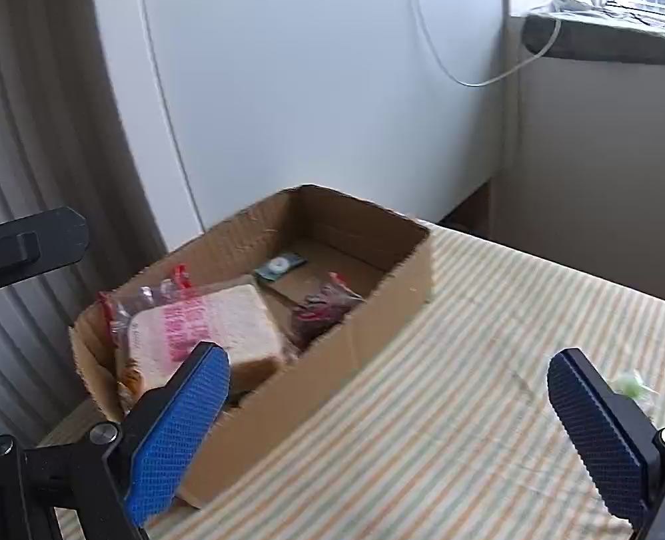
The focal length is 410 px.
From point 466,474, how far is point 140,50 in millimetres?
355

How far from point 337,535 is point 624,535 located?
16.1 cm

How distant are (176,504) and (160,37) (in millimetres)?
324

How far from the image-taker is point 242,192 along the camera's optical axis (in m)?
0.373

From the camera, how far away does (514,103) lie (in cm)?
66.7

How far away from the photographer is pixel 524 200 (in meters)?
0.765

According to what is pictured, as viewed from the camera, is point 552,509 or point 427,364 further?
point 427,364

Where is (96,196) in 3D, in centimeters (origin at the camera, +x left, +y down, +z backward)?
(25.7, -7.2, -38.4)

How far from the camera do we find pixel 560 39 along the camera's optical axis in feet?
1.746

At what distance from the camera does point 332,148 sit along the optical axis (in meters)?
0.435

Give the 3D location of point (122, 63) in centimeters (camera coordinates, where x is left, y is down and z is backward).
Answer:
(15.6, -14.2, -24.0)

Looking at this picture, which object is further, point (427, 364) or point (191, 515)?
point (427, 364)

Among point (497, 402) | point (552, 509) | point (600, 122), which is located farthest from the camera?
point (600, 122)

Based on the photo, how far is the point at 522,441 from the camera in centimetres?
21.6

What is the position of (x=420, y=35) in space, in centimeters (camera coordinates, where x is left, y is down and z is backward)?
(-10.8, -30.3, -46.0)

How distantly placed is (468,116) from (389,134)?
20.6 cm

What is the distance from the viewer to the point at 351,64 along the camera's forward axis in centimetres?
40.3

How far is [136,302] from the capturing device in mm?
295

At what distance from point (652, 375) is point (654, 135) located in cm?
49.7

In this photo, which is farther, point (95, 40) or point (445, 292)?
point (445, 292)

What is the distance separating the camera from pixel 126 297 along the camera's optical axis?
0.302 meters

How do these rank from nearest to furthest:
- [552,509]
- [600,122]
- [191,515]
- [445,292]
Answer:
[552,509], [191,515], [445,292], [600,122]

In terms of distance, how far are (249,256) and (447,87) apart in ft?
1.265
